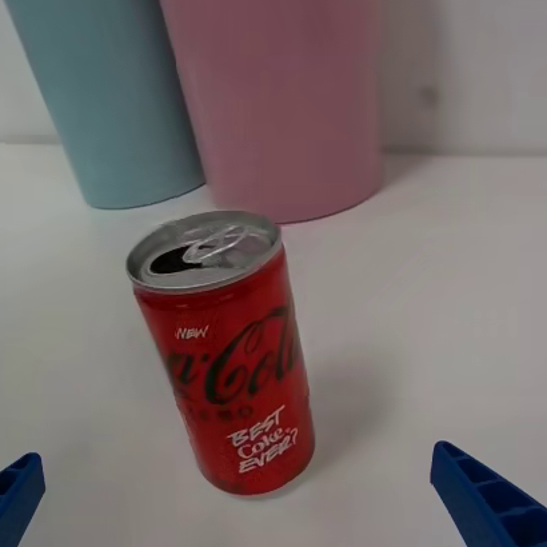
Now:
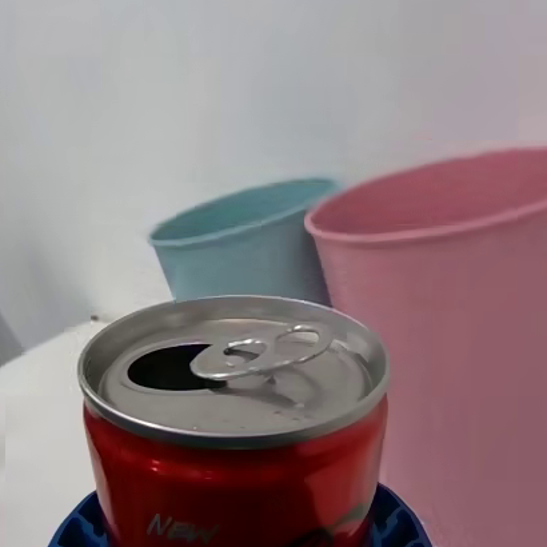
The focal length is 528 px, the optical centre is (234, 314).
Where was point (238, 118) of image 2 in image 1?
out of view
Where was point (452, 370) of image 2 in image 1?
[249, 18]
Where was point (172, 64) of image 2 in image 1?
out of view
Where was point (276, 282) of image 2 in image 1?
out of view
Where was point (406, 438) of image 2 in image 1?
[219, 107]
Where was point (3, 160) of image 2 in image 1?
out of view
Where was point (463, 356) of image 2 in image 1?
[256, 2]
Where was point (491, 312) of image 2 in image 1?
out of view
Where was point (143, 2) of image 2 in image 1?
out of view
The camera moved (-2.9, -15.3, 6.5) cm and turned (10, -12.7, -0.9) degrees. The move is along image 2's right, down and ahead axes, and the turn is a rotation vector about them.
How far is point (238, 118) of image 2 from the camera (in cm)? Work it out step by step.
Match in image 1: out of view, so can't triangulate
Depth by eye ≈ 51.1 cm
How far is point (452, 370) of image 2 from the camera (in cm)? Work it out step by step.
Match in image 1: (249, 18)
Lens distortion: small
Corrected for the turn = (249, 18) rotated by (-10, 12.7, 0.9) degrees = (367, 124)
Shift in y = 124 − 370 = -246 px
Pixels from centre = 124 − 314 = -190 px
Depth = (focal length × move down − pixels from centre × move ahead) ÷ shift = (528 × (-15.3) − (-190) × 6.5) ÷ (-246) = (-8078.4 − (-1235)) ÷ (-246) = -6843.4 ÷ (-246) = 27.8 cm
